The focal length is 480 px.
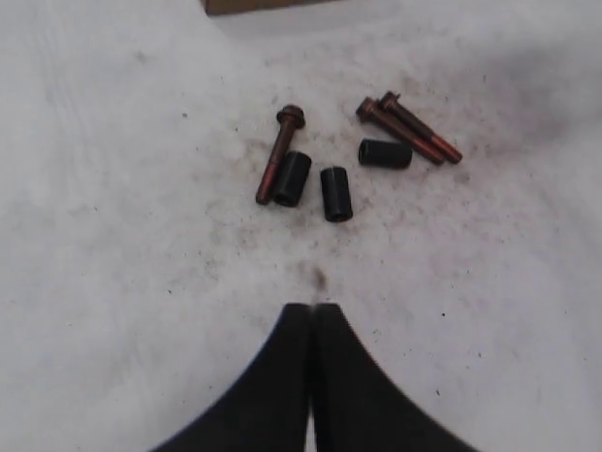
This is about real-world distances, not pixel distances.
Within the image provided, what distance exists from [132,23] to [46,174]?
13.1 cm

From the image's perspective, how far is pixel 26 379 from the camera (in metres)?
0.23

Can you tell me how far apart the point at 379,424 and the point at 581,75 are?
46.5cm

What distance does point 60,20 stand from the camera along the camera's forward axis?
32.4cm

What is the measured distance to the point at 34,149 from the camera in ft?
0.93

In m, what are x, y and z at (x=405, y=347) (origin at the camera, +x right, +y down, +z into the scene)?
(0.062, 0.072, 0.288)

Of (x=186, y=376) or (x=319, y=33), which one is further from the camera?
(x=319, y=33)

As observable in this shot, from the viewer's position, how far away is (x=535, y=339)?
312 millimetres

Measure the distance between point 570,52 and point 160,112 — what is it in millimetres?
375

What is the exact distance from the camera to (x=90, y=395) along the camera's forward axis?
239 millimetres

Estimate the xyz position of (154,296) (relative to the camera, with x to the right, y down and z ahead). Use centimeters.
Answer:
(-8.0, 3.8, 26.5)

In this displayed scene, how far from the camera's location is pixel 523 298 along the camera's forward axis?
322mm

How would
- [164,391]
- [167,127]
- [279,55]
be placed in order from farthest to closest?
[279,55]
[167,127]
[164,391]

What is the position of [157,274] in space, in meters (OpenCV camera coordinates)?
(-0.080, 0.027, 0.270)

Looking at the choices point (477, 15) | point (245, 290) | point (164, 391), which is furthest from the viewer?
point (477, 15)

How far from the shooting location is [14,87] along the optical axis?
0.970 ft

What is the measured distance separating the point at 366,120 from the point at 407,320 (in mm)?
147

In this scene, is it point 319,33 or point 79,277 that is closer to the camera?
point 79,277

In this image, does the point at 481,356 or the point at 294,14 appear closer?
the point at 481,356

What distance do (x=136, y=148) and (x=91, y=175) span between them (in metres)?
0.03

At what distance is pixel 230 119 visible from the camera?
0.32 m

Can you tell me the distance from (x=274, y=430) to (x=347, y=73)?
1.099 feet

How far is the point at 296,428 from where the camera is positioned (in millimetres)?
69
